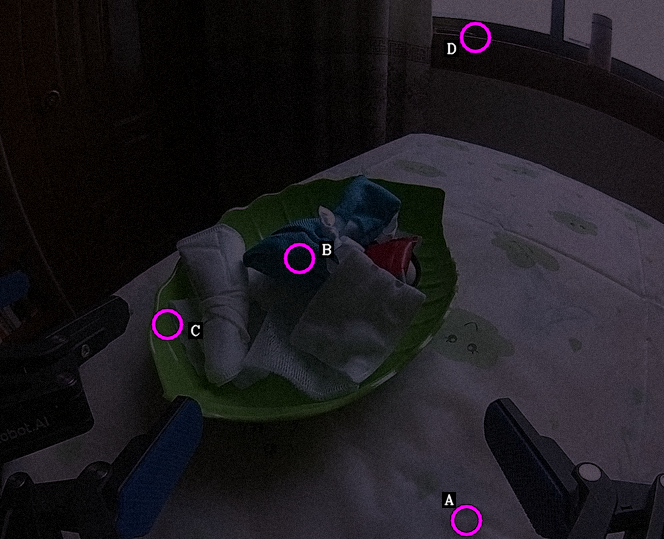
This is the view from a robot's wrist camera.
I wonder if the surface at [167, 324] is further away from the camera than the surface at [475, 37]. nope
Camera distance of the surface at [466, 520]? 4.5 inches
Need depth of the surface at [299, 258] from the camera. 7.0 inches
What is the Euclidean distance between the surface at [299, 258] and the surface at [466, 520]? 6.2 inches
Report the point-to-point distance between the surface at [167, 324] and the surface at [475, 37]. 37.6 inches
